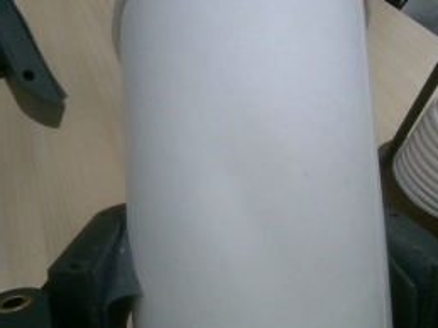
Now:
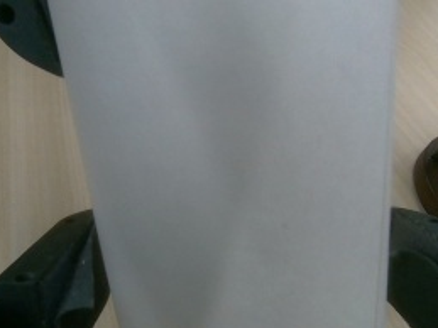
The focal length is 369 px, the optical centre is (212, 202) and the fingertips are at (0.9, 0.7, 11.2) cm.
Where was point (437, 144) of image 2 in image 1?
[382, 151]
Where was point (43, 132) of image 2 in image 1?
[16, 167]
